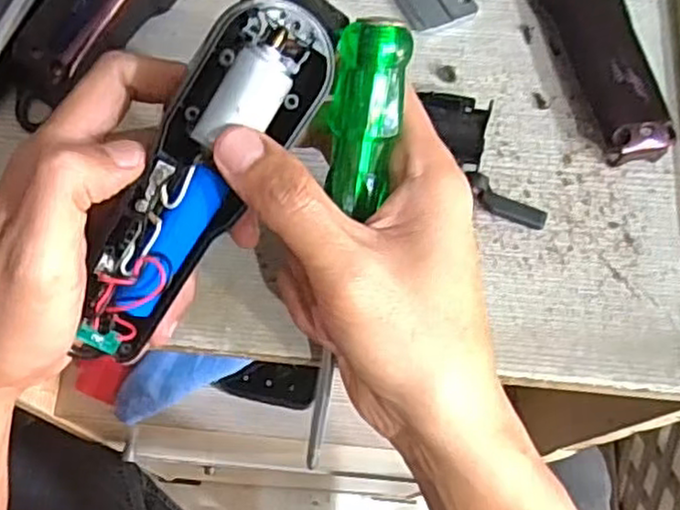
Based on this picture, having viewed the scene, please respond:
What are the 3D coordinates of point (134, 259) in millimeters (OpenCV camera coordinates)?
(-79, 2, 265)

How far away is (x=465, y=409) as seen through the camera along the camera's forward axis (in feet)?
0.836

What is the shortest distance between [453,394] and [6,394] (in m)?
0.175

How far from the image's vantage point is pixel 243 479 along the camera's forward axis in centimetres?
114.7

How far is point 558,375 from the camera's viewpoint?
1.043ft

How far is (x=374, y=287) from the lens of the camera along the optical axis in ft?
0.797

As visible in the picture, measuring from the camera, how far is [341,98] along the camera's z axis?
264 mm

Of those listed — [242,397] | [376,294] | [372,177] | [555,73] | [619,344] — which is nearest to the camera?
[376,294]

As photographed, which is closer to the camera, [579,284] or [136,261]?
[136,261]

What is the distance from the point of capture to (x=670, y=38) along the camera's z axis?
1.258 feet

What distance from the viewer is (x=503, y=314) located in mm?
327

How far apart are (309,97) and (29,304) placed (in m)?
0.123

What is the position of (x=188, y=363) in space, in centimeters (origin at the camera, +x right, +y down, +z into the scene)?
(-12.1, 8.6, 55.2)

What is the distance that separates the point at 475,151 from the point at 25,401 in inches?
14.96

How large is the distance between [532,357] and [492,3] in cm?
18.9

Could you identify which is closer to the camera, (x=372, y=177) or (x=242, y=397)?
(x=372, y=177)

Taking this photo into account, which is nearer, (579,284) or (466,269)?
(466,269)

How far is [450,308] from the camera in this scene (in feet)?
0.836

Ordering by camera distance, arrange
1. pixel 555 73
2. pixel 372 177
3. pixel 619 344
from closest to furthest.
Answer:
pixel 372 177 < pixel 619 344 < pixel 555 73

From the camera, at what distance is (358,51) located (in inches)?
10.16

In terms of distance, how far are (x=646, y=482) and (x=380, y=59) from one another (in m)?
0.941

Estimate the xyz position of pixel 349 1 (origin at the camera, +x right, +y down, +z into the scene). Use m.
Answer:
(0.004, -0.134, 0.383)

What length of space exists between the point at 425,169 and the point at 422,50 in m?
0.134
